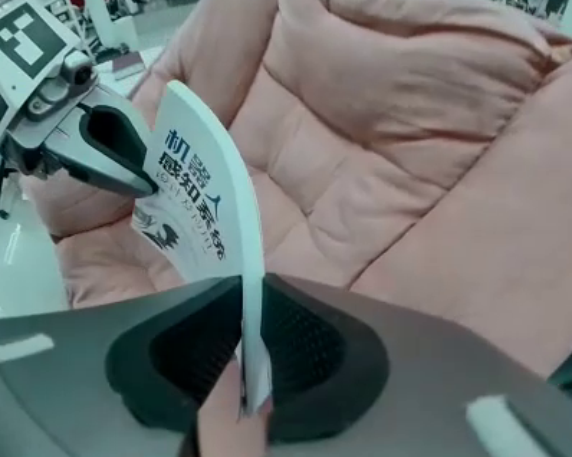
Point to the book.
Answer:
[207, 211]

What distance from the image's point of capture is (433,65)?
0.15 m

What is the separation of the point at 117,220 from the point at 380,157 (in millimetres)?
499

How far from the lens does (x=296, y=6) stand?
0.648ft

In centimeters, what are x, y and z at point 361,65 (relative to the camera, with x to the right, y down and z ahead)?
(9.0, -17.3, 19.3)

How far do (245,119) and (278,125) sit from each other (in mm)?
71

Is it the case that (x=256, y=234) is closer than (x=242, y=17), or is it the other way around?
(x=256, y=234)

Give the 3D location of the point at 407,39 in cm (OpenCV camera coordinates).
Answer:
(12.8, -17.3, 15.0)

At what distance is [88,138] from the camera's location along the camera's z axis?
12.3 cm

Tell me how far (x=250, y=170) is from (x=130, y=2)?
452.8cm

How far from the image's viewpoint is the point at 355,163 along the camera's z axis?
0.28 m

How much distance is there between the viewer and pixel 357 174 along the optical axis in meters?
0.27

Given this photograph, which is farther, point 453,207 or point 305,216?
point 305,216

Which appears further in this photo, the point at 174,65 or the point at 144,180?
the point at 174,65

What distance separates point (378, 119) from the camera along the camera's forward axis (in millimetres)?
223

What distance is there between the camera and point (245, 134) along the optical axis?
14.09 inches

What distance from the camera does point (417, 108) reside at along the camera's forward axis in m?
0.19

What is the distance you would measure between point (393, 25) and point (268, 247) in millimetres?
345
